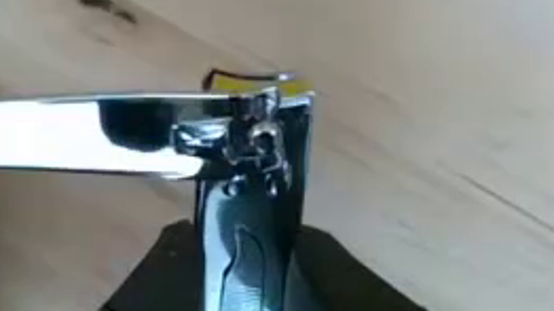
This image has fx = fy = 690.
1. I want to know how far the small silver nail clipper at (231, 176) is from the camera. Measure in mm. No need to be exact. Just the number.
98
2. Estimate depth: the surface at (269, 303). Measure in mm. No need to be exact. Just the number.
105
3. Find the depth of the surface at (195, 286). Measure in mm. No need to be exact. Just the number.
82
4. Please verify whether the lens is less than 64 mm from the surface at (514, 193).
No.
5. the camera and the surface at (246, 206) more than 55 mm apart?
Yes.
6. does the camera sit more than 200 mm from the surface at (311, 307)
No.
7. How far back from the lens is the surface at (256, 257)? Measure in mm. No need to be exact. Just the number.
102
